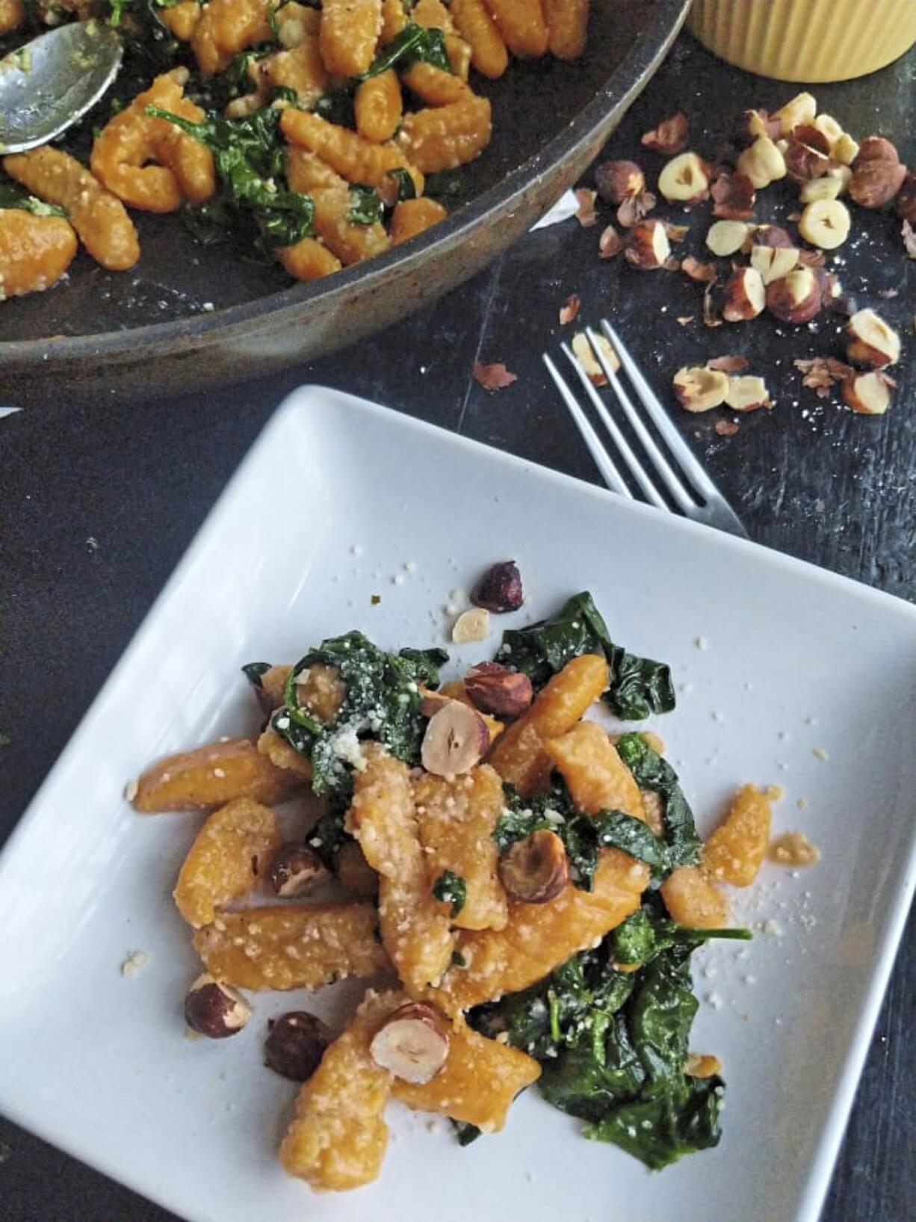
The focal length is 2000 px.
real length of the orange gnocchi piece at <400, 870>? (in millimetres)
49 mm
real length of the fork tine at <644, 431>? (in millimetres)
50 mm
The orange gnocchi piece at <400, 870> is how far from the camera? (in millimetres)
398 mm
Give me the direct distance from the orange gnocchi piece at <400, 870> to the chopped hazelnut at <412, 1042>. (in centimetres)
3.4 cm
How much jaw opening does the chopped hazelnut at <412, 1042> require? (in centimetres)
1.5 cm
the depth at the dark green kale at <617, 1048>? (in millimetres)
405 mm
